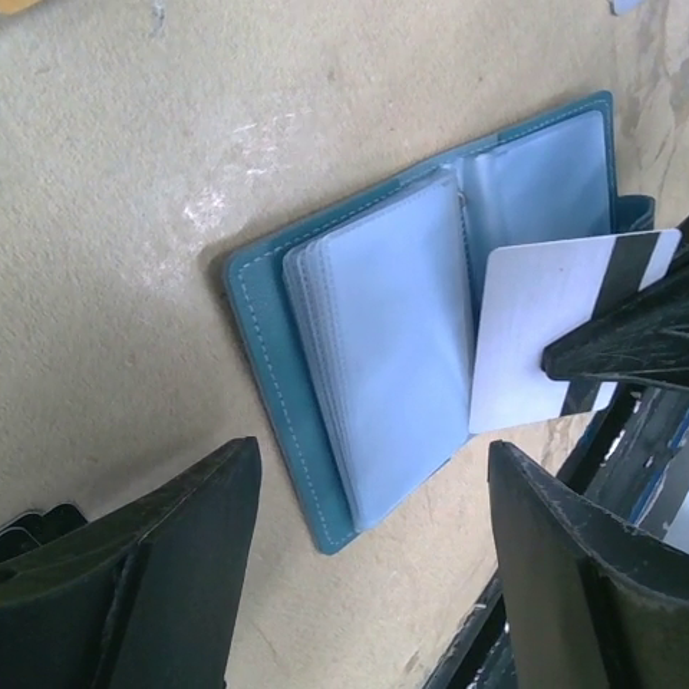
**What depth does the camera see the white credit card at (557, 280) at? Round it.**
0.17 meters

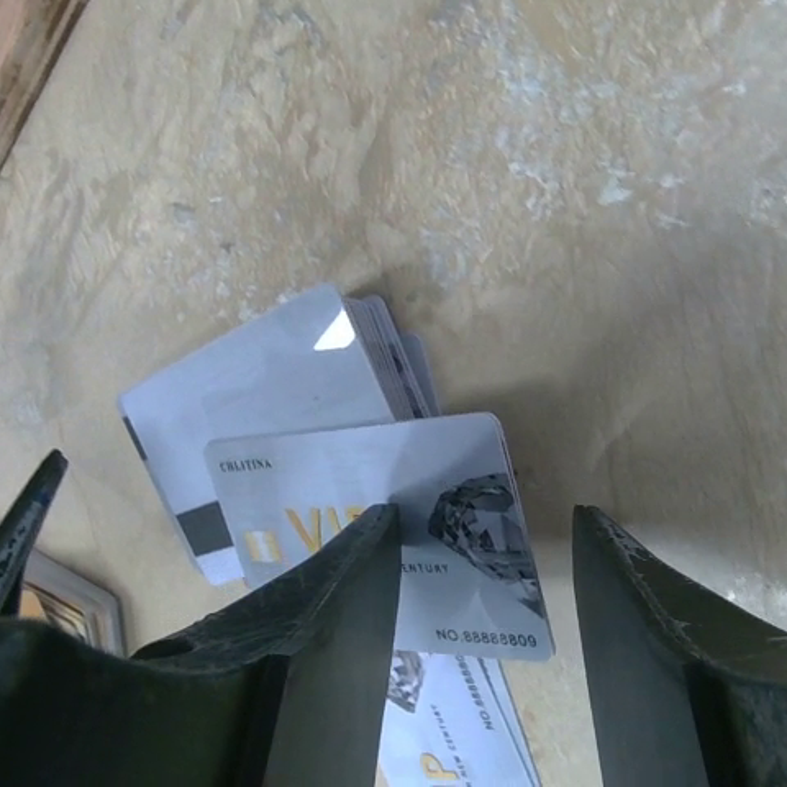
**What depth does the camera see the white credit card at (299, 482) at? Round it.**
0.16 meters

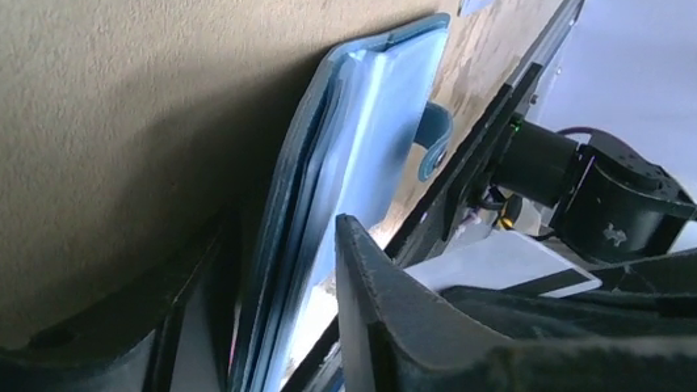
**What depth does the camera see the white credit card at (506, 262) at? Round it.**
0.21 meters

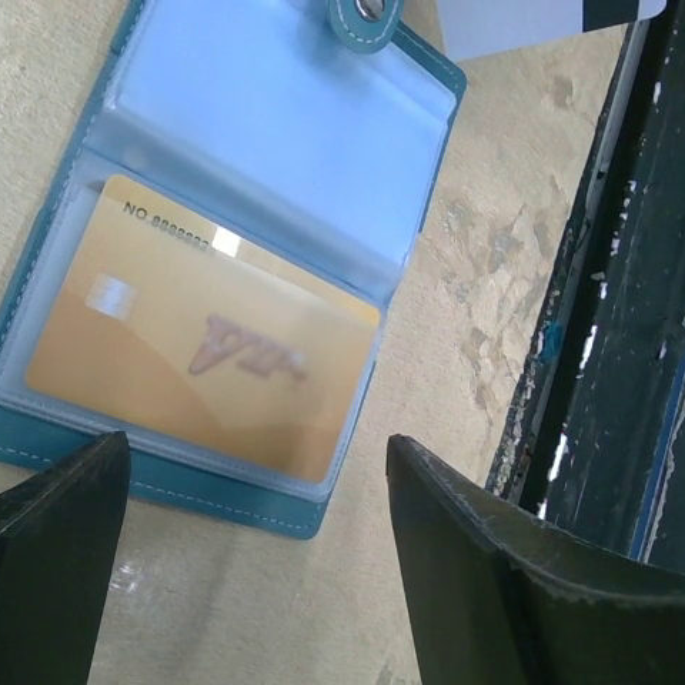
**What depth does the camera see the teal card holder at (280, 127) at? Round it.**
0.16 meters

